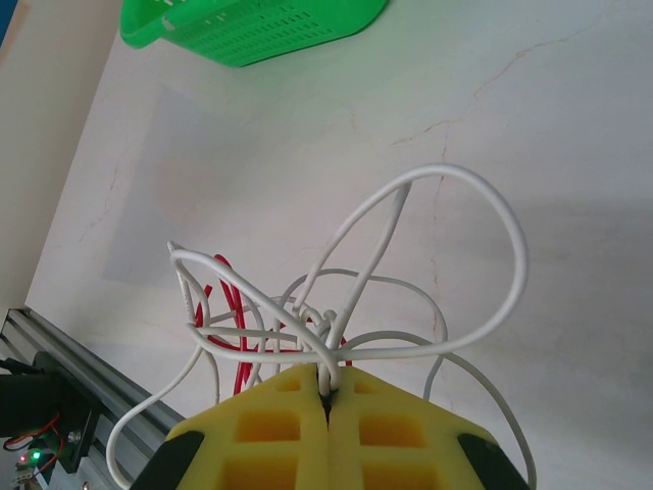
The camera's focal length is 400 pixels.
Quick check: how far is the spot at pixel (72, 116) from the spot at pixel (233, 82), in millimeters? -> Approximately 477 millimeters.
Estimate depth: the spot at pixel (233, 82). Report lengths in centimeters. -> That's 39.4 centimeters.
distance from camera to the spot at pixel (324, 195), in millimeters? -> It's 275 millimeters away.
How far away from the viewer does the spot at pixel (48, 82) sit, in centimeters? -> Somewhere near 67.4 centimeters.
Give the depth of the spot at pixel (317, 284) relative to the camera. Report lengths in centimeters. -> 26.0 centimeters or so.
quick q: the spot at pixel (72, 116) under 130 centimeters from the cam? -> yes
